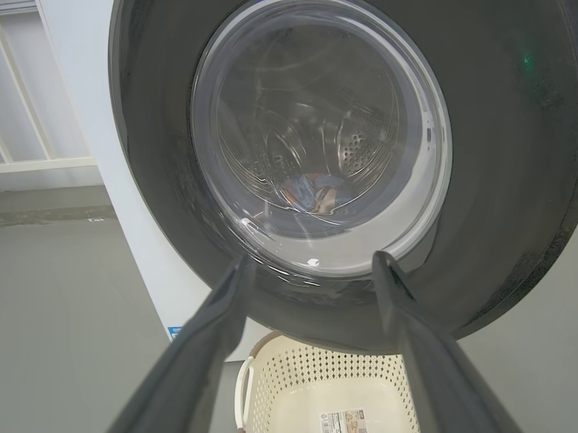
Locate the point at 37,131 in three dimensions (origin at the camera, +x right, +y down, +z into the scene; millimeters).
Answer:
(-891, -303, 1098)

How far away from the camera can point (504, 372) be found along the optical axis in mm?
530

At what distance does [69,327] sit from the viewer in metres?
0.736

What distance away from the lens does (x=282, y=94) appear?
0.398 metres

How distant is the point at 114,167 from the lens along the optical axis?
410 millimetres

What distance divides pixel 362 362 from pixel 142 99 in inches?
21.26

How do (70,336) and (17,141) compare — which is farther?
(17,141)

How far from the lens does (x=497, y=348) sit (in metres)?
0.576

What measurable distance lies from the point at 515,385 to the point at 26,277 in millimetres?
1259

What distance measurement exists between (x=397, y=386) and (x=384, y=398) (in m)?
0.031

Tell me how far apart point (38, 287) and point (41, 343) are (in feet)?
0.766

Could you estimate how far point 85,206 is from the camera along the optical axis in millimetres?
1107

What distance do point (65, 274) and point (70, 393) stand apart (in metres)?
0.419

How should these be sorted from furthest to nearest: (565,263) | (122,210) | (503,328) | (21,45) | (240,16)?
1. (21,45)
2. (565,263)
3. (503,328)
4. (122,210)
5. (240,16)

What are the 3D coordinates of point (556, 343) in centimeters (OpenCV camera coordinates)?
(57.2, 27.5, 56.6)

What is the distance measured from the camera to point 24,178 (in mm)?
1209

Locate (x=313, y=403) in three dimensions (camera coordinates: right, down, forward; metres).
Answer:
(0.045, 0.337, 0.530)

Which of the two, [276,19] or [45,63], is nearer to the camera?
[276,19]

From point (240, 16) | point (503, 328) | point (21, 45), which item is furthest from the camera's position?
point (21, 45)

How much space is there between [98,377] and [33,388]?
0.401 ft

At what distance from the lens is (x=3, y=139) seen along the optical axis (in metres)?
1.131

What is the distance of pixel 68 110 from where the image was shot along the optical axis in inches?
42.01

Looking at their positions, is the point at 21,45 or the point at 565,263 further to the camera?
the point at 21,45
